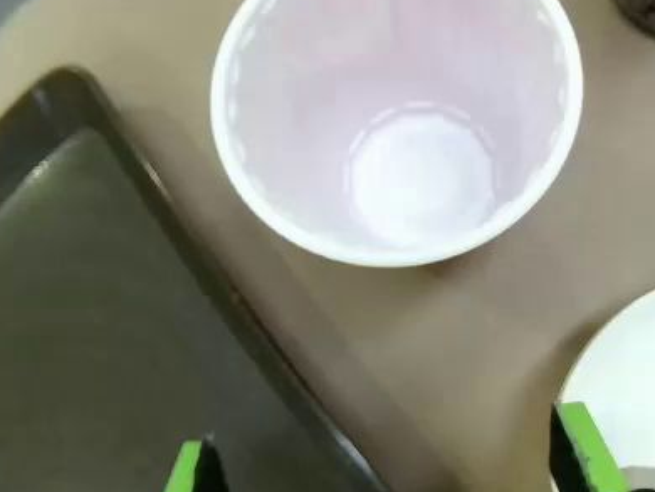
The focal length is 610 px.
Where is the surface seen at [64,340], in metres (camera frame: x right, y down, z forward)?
(-0.113, 0.042, 0.245)

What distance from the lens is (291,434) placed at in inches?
8.96

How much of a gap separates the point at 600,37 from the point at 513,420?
17.2cm

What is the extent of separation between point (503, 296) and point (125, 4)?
0.724ft

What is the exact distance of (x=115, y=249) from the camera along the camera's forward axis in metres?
0.246

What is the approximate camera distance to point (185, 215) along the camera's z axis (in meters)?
0.226

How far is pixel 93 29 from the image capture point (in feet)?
0.885

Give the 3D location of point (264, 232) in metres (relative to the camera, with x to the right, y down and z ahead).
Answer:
(-0.025, -0.005, 0.241)

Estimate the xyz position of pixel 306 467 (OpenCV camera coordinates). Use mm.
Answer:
(-9, 86, 227)

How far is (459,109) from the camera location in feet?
0.752

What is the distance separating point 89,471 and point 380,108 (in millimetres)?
194

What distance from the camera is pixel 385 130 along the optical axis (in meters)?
0.237

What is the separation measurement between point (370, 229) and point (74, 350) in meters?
0.135

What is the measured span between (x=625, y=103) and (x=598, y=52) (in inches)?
1.03

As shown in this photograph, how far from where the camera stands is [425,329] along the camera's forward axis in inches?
9.15

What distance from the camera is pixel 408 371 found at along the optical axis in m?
0.230

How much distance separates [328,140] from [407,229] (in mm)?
45

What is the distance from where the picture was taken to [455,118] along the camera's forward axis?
0.233 m
